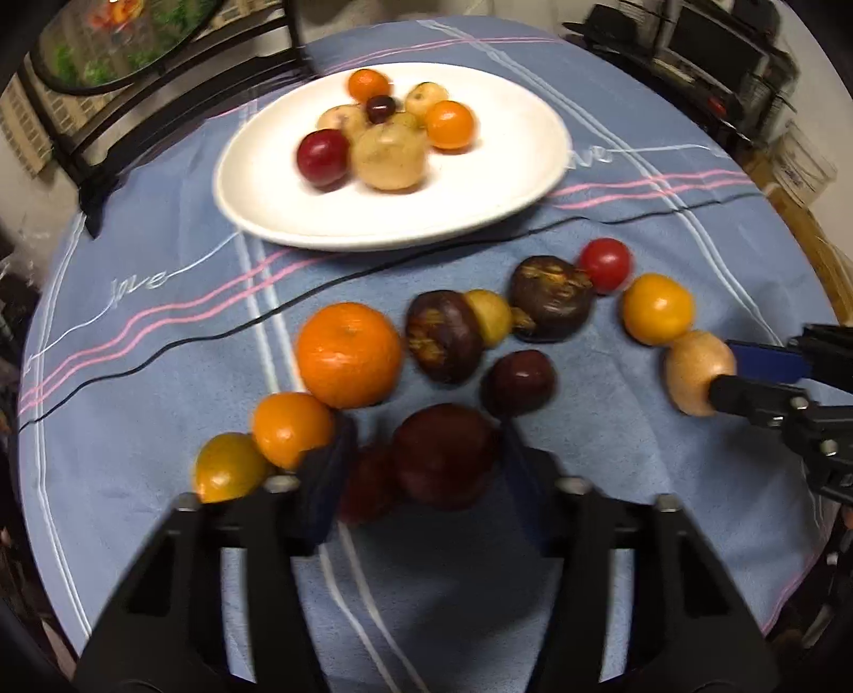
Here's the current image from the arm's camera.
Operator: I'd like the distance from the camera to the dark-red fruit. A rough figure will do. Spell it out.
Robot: ten centimetres
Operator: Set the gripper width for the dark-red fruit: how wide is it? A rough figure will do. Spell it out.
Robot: four centimetres
